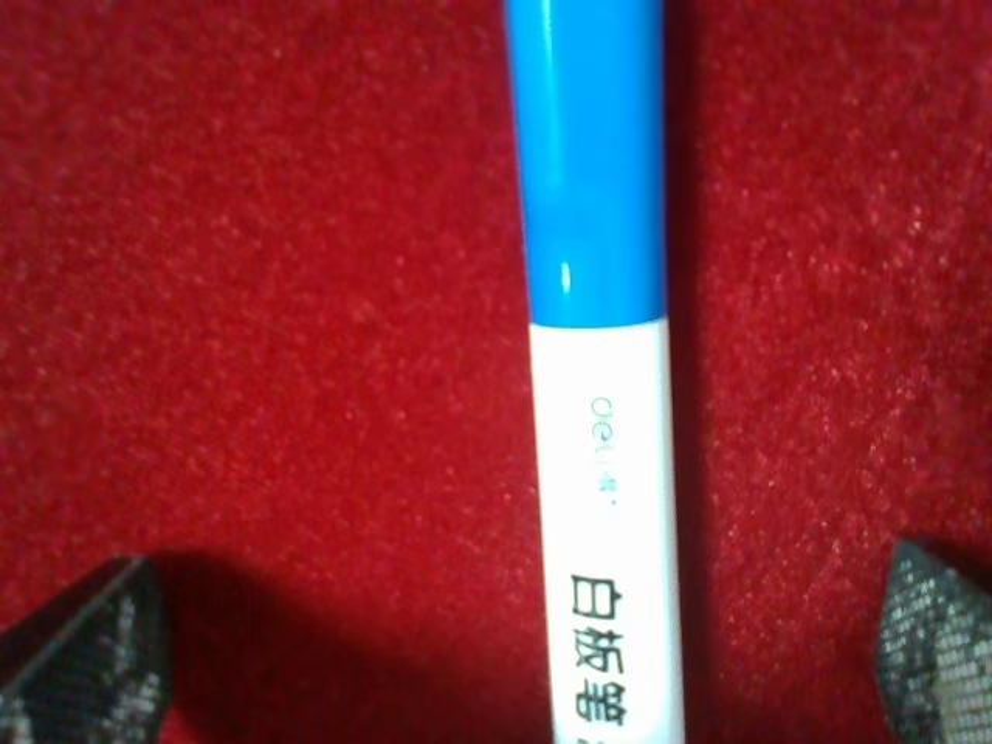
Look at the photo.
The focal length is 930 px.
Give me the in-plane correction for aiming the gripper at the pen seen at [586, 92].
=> right: 0.005 metres and up: 0.065 metres
